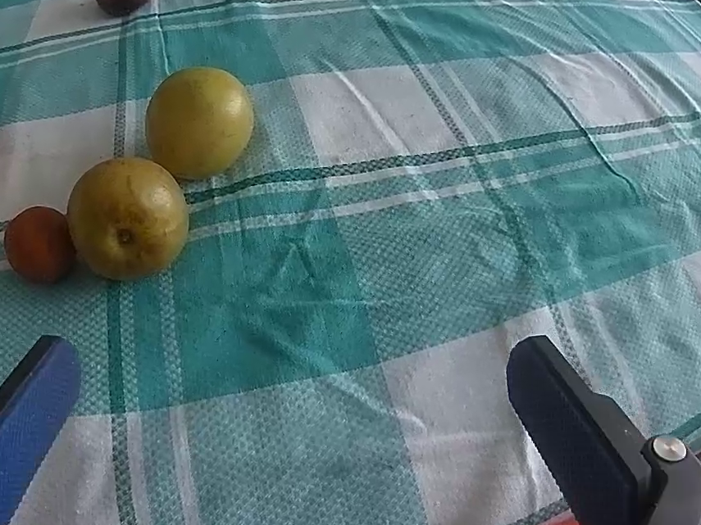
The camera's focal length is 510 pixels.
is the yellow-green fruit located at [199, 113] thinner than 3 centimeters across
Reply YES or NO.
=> NO.
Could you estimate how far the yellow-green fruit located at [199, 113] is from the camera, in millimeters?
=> The yellow-green fruit located at [199, 113] sits about 210 millimeters away.
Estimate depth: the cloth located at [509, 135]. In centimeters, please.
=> The cloth located at [509, 135] sits about 25.7 centimeters away.
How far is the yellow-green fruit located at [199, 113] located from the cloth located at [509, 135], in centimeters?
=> roughly 16.4 centimeters
